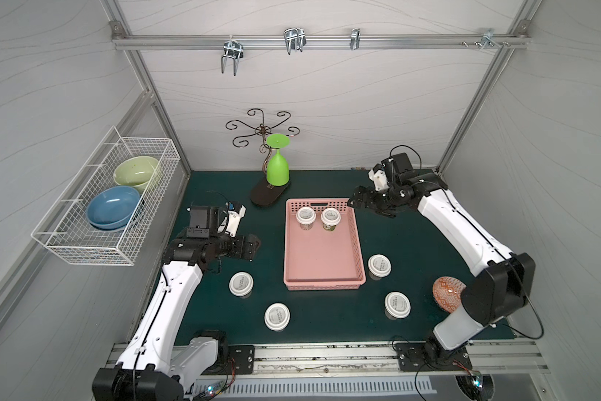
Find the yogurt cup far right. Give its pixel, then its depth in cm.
(330, 216), 99.7 cm
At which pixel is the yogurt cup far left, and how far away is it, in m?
(306, 215), 0.992 m
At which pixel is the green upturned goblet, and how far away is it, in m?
(276, 177), 0.932 m
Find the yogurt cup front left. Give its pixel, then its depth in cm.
(277, 317), 76.5 cm
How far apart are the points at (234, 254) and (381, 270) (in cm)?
46.8
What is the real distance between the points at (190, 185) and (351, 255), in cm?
77.6
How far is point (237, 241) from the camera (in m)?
0.69
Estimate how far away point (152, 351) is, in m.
0.40
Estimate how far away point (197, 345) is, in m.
0.60
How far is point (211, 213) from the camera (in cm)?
61.5
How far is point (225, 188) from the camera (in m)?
1.16
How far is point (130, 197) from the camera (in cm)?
65.6
